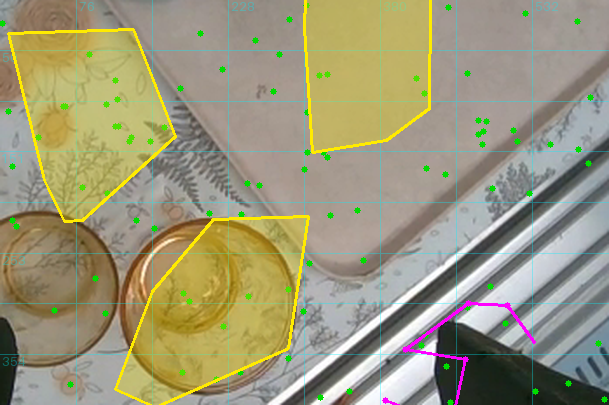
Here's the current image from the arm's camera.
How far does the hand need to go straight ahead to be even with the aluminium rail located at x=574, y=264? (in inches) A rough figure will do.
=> 8
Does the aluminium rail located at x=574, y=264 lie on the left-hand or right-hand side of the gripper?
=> right
